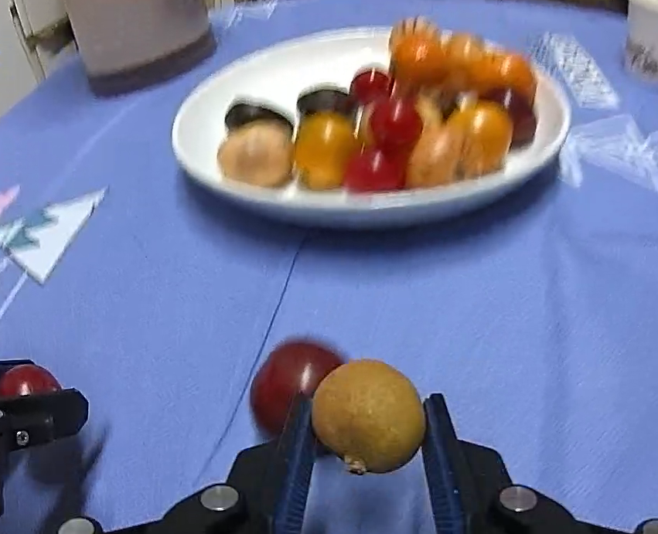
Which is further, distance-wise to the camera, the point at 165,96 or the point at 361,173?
the point at 165,96

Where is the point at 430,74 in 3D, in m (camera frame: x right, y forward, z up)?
(0.069, 0.310, 0.136)

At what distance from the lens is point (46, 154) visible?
38.9 cm

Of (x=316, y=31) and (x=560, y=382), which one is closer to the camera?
(x=560, y=382)

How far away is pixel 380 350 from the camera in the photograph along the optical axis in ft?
0.651

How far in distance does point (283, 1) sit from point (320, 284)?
0.518 metres

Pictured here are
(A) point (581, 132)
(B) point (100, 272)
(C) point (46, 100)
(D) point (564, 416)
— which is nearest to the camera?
(D) point (564, 416)

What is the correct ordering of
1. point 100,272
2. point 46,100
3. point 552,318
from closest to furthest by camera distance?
point 552,318 < point 100,272 < point 46,100

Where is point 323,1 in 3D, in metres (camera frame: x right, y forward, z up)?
(-0.013, 0.563, 0.353)

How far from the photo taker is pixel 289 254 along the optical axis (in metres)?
0.246

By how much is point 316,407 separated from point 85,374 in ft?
0.512

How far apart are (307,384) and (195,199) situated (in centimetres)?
17.9

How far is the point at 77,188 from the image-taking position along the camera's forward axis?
332mm

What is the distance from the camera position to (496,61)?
0.288 meters

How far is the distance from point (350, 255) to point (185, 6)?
14.69 inches

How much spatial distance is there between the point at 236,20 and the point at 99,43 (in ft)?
0.673

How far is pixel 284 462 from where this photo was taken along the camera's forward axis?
0.283 feet

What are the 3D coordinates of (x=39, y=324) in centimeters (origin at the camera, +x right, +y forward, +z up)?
(-16.8, 23.7, -3.1)

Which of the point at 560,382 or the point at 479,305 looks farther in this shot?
the point at 479,305

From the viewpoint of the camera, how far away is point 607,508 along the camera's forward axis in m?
0.135

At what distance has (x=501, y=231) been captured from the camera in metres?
0.239

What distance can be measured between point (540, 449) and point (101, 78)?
0.525m

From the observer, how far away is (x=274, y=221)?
0.266 meters
